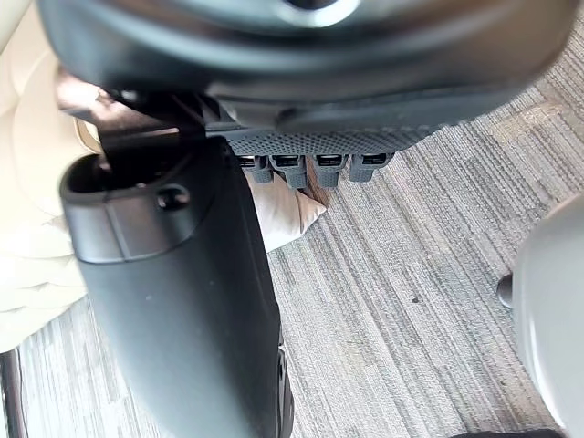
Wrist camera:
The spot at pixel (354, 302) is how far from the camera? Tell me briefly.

Measured from the camera, the spot at pixel (354, 302) is 66.0 centimetres away.

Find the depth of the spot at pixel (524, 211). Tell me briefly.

The distance from the camera to the spot at pixel (524, 211) is 52.6 centimetres.

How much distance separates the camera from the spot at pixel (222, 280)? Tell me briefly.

Looking through the camera, the spot at pixel (222, 280) is about 5.3 centimetres away.

